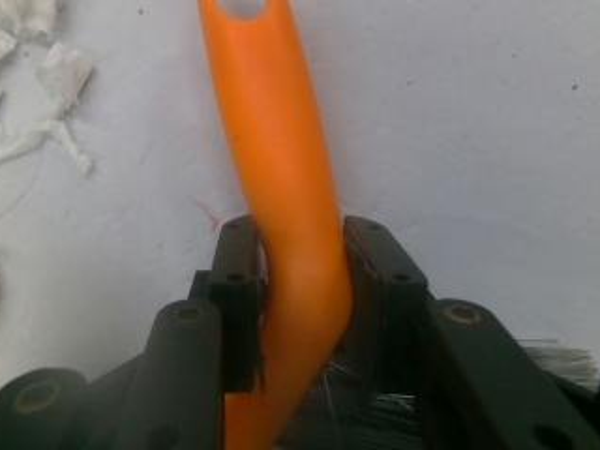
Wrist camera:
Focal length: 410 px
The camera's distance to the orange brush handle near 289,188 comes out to 83 millimeters.
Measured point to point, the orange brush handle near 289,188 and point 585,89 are 101 millimeters apart.
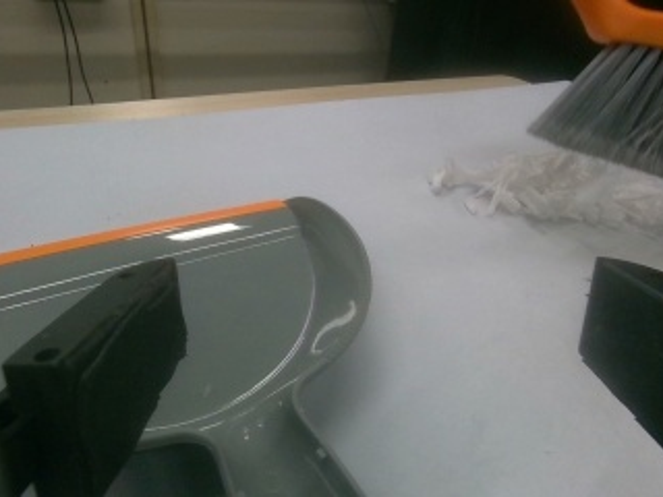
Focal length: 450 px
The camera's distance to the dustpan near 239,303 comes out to 210 millimeters.
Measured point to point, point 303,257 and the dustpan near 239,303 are 48 millimeters apart.
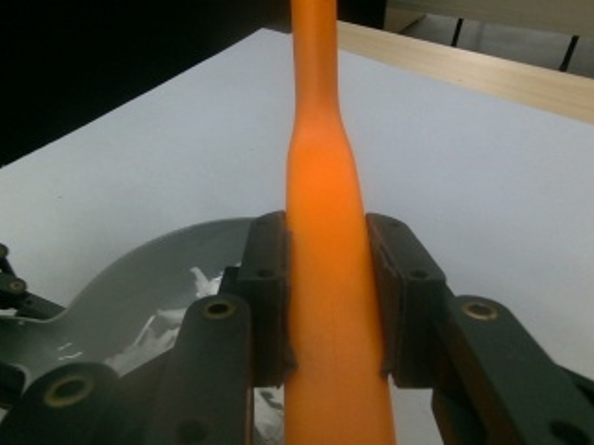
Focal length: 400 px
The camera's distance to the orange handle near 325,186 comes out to 118 millimeters.
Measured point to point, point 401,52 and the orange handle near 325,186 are 381 millimeters apart.
